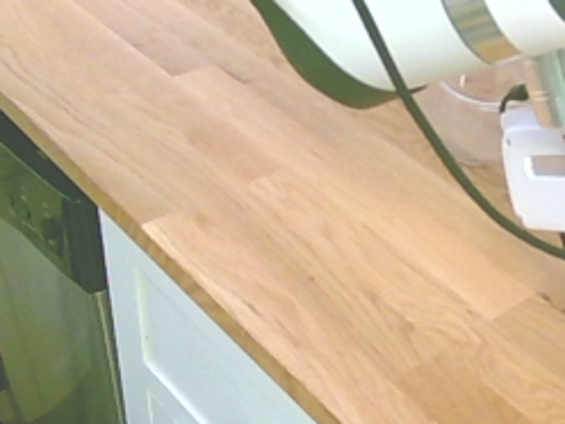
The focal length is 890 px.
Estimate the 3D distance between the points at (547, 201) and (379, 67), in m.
0.185
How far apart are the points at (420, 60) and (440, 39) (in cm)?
1.8
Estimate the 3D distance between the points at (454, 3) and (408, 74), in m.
0.053
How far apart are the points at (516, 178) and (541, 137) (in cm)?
4.7
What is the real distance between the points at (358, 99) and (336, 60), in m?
0.031
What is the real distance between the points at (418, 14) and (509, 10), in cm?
4.3
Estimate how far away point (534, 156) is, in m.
0.571
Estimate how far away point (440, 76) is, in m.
0.441
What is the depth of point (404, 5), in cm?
40.6
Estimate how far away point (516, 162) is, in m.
0.585
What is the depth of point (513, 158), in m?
0.585
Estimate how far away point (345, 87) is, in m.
0.453
